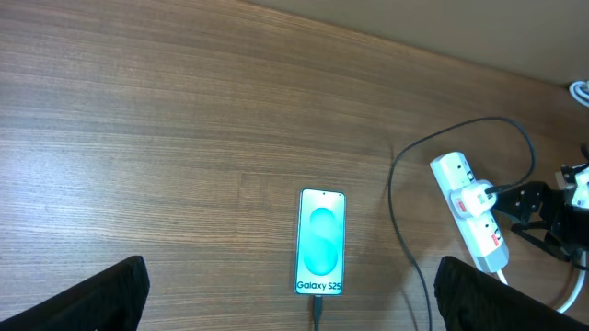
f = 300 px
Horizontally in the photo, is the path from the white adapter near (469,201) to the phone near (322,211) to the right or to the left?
Left
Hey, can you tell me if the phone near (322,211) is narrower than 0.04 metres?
No
